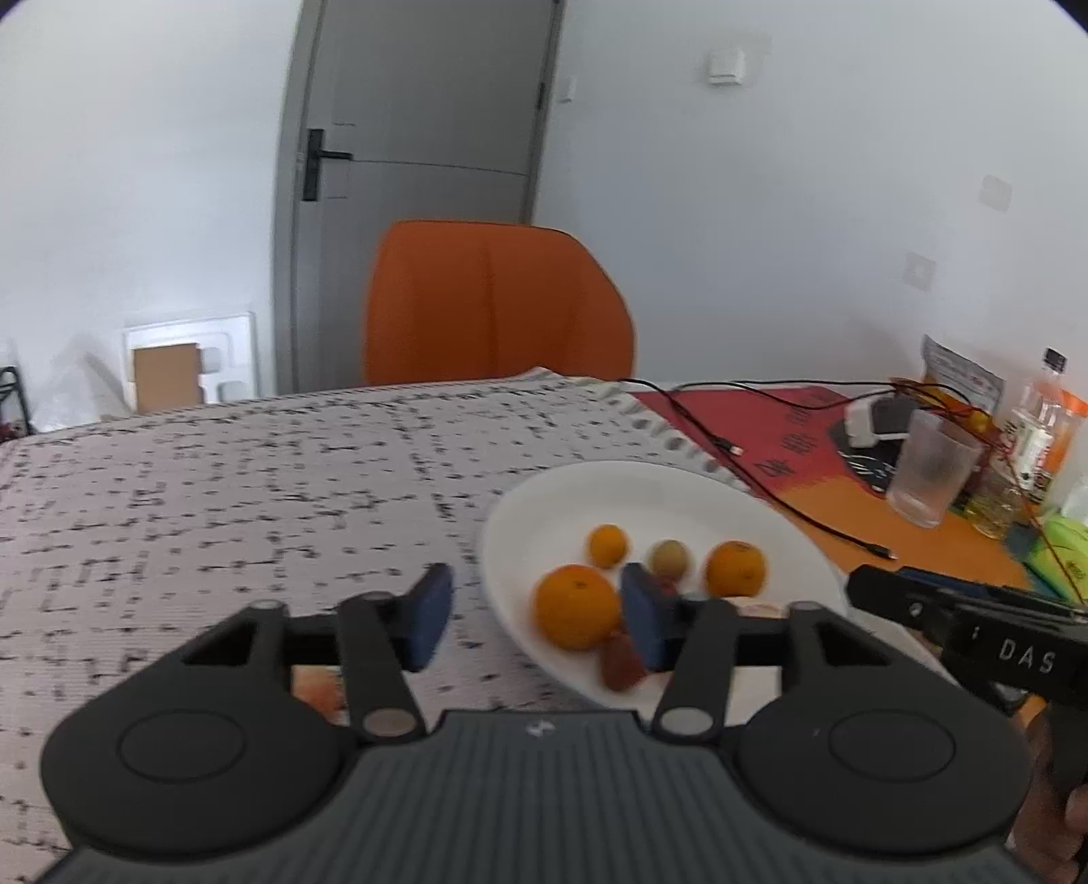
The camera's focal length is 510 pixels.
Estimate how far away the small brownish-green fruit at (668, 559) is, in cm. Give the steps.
Physical size ≈ 2.6 cm
Endpoints: (650, 549), (689, 571)
Apparent size = √((689 - 650)² + (571 - 549)²) = 45 px
Distance from the camera = focal length · physical size / apparent size = 510 · 2.6 / 45 = 29.5 cm
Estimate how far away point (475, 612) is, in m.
0.254
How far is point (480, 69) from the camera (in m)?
1.318
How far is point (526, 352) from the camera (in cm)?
83.9
